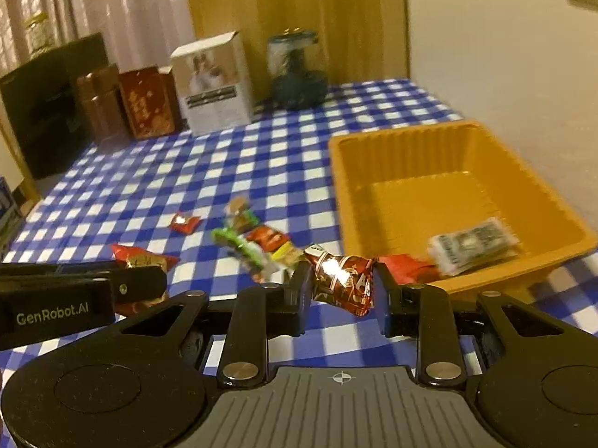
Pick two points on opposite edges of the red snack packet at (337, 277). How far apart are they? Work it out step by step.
True span ≈ 2.1 cm
Opposite edges: (330, 304), (344, 256)
Span in pixels = √((344 - 330)² + (304 - 256)²) = 50 px
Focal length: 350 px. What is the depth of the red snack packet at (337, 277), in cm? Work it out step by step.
Distance from the camera = focal length · true span / span in pixels = 350 · 2.1 / 50 = 14.7 cm
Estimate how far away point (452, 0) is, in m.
0.56
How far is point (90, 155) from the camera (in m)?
0.69
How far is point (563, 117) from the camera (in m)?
0.36
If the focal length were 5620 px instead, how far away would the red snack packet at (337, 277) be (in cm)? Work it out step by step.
Distance from the camera = focal length · true span / span in pixels = 5620 · 2.1 / 50 = 236.0 cm
